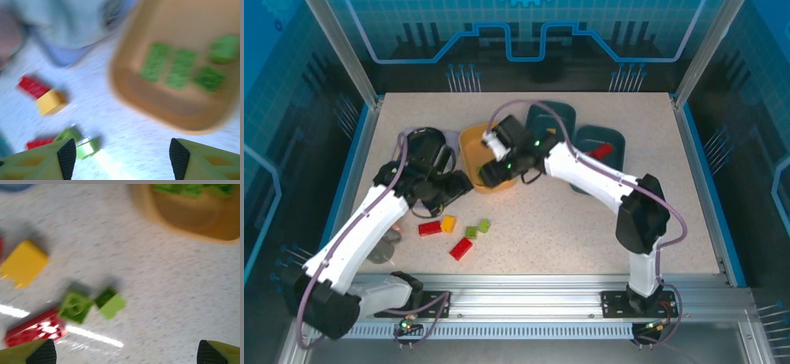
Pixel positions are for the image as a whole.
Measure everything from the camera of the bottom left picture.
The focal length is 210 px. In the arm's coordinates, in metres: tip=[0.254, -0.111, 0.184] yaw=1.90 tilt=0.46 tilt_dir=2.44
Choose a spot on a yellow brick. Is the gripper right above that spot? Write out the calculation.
Yellow brick: at (23, 262)
Going straight down, the gripper lands at: (70, 272)
Gap right in the picture ≈ -0.049 m
Gap up in the picture ≈ 0.020 m
Picture right, in the arm's axes = (cos(yaw), sin(yaw)) = (cos(1.90), sin(1.90)) = (-0.323, 0.946)
Picture up, in the arm's axes = (-sin(yaw), cos(yaw)) = (-0.946, -0.323)
Move = gap right × picture right + gap up × picture up = -0.049 × (-0.323, 0.946) + 0.020 × (-0.946, -0.323) = (-0.003, -0.053) m
Target = tip + move = (0.254, -0.111) + (-0.003, -0.053) = (0.251, -0.164) m
Distance to move = √((-0.003)² + (-0.053)²) = 0.053 m
Lined up (within 0.02 m)? 0.053 ≥ 0.02, so no
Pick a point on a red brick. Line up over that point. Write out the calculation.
Red brick: at (37, 328)
Going straight down, the gripper lands at: (70, 272)
Gap right in the picture ≈ -0.044 m
Gap up in the picture ≈ -0.058 m
Picture right, in the arm's axes = (cos(yaw), sin(yaw)) = (cos(1.90), sin(1.90)) = (-0.323, 0.946)
Picture up, in the arm's axes = (-sin(yaw), cos(yaw)) = (-0.946, -0.323)
Move = gap right × picture right + gap up × picture up = -0.044 × (-0.323, 0.946) + (-0.058) × (-0.946, -0.323) = (0.069, -0.023) m
Target = tip + move = (0.254, -0.111) + (0.069, -0.023) = (0.323, -0.134) m
Distance to move = √(0.069² + (-0.023)²) = 0.073 m
Lined up already (within 0.02 m)? 0.073 ≥ 0.02, so no
